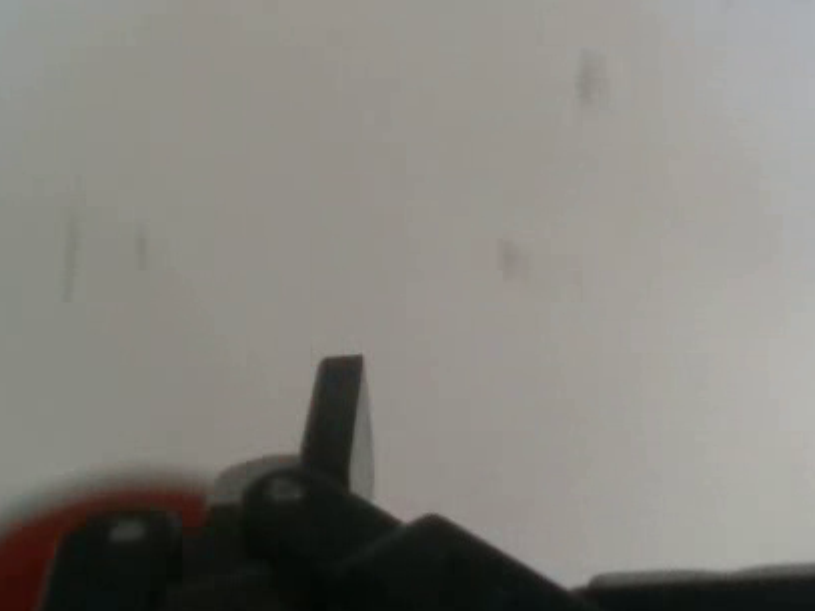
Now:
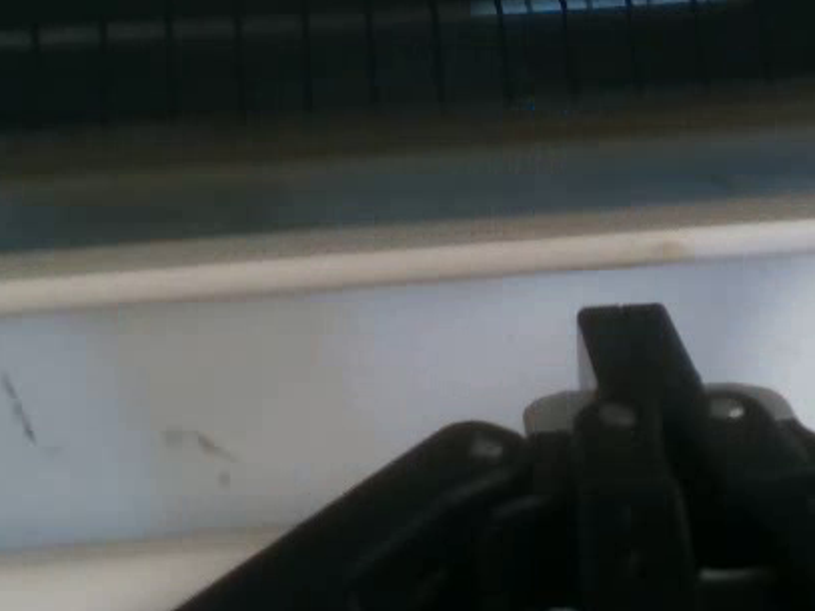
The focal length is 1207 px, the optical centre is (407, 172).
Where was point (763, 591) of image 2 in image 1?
on the gripper
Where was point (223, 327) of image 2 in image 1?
out of view
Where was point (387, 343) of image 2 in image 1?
out of view
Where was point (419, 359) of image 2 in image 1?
out of view
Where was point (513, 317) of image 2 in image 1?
out of view
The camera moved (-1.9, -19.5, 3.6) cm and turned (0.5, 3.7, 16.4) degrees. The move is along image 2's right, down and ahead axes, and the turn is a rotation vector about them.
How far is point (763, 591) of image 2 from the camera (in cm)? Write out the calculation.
Match in image 1: it moves with the camera, so can't triangulate
Depth by eye ~ 11.2 cm
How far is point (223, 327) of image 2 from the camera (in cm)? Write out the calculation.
Match in image 1: out of view, so can't triangulate
Depth by eye ~ 43.9 cm
